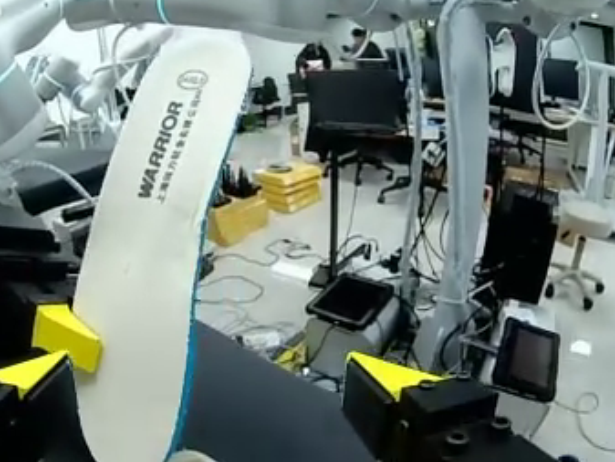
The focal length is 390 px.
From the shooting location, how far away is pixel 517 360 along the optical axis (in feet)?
2.90

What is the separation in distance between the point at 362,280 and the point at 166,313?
3.791 ft

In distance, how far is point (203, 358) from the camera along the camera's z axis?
1.201 ft

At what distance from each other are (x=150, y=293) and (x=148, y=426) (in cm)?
6.6

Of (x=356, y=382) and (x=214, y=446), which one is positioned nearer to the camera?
(x=356, y=382)

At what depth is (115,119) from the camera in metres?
1.83

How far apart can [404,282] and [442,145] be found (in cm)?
53.6

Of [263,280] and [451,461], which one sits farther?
[263,280]

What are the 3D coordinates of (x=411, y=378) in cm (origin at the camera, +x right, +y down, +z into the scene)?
(3.0, 4.0, 9.9)

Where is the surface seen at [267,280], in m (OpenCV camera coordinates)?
(-0.206, 0.257, 2.000)

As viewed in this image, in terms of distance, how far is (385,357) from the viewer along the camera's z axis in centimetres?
120.4

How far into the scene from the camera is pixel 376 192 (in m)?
3.27

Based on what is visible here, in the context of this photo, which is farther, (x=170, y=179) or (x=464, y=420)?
(x=170, y=179)

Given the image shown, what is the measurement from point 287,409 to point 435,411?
0.873 ft

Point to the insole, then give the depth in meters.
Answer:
(154, 249), 0.166 meters

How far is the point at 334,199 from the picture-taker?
179.4cm

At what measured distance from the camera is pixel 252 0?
482mm

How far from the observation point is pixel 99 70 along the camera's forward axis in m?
1.18
